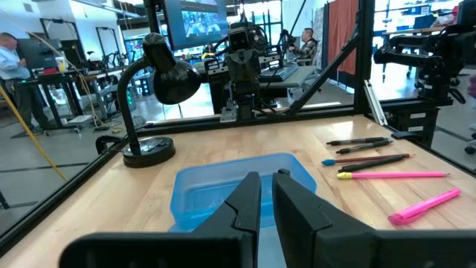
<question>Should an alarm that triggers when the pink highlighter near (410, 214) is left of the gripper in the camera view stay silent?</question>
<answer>yes</answer>
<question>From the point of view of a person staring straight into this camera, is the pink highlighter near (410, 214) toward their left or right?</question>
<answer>left</answer>
